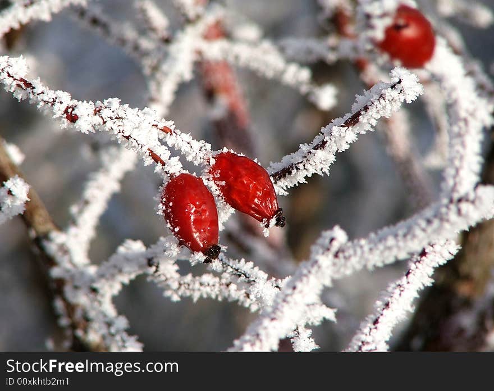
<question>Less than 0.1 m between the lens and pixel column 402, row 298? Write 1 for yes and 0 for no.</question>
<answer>0</answer>
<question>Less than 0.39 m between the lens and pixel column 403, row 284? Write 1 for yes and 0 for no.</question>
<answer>1</answer>
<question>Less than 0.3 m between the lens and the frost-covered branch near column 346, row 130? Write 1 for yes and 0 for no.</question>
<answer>1</answer>
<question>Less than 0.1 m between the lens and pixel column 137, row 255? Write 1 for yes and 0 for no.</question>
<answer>0</answer>
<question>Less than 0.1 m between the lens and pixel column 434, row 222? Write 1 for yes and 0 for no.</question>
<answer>0</answer>
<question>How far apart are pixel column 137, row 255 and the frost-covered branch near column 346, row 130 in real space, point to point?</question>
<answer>Around 6.3 cm, point to point.</answer>
